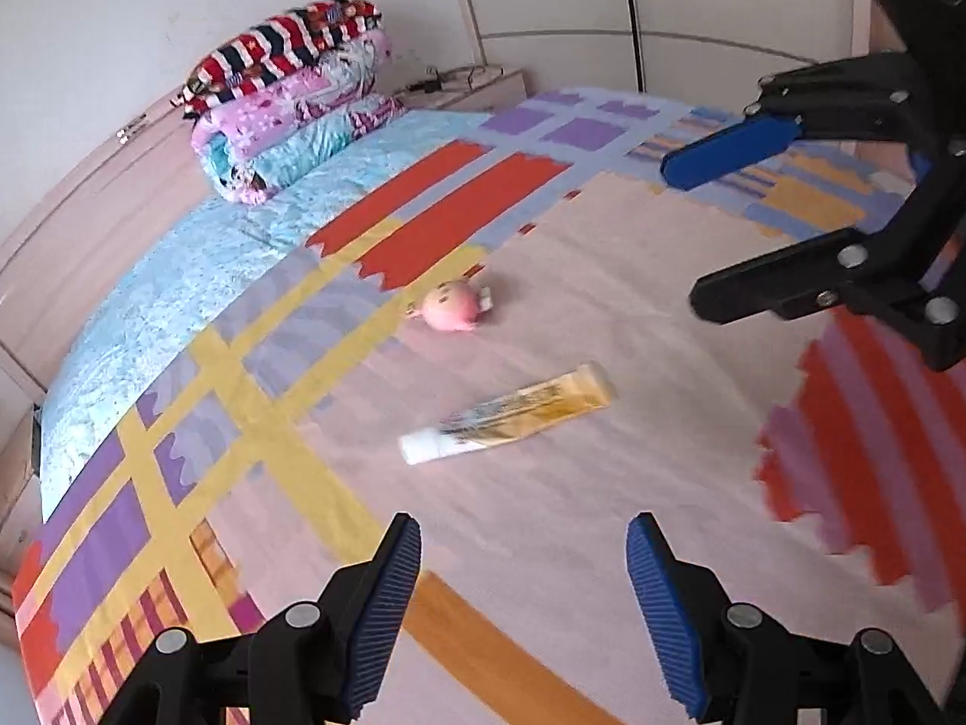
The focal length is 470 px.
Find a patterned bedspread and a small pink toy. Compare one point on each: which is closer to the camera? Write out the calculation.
Patterned bedspread: pixel (800, 456), depth ≈ 18.1 cm
Small pink toy: pixel (455, 304), depth ≈ 23.6 cm
Compare the depths: 18.1 < 23.6
Answer: patterned bedspread
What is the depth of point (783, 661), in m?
0.061
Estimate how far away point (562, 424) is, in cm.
20.9
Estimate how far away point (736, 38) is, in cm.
116.2
